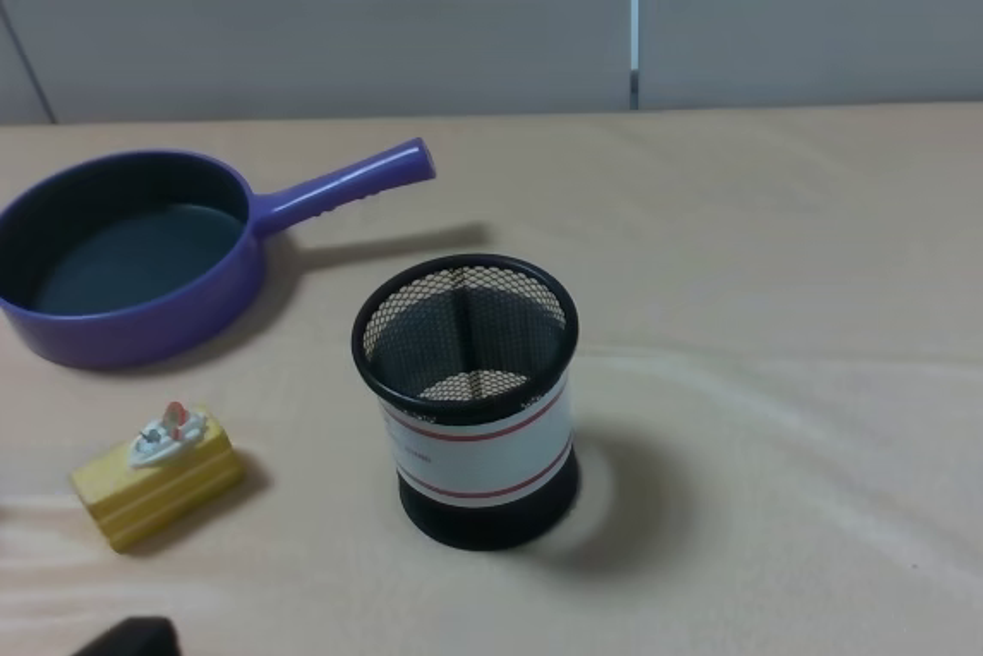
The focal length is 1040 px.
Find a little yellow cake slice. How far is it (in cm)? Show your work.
Position in the image: (180, 462)
Edge pixels: (135, 438), (182, 512)
Size in the image = sqrt((182 - 135)^2 + (512 - 438)^2) = 88 px
True size ≈ 3.9 cm
Depth = focal length * true size / size in the image = 1040 * 3.9 / 88 = 46.1 cm
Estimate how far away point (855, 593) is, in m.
0.436
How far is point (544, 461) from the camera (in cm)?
43.1
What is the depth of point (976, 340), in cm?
52.9
